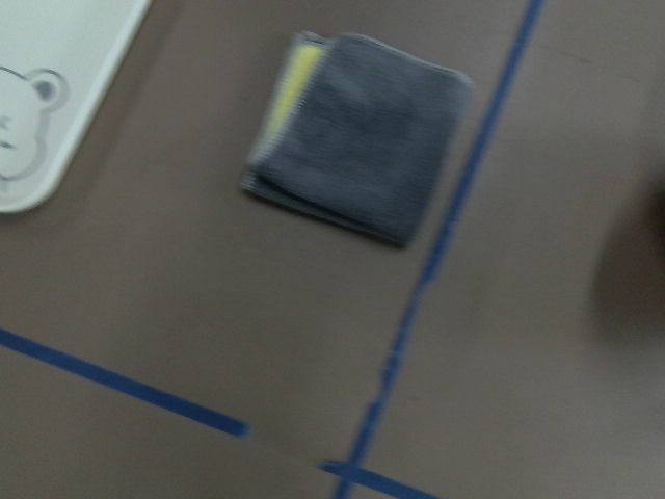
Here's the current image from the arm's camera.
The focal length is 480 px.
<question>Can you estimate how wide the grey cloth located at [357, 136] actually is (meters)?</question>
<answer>I'd estimate 0.125 meters.</answer>
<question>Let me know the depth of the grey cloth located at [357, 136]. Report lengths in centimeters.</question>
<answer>Approximately 32.0 centimeters.</answer>
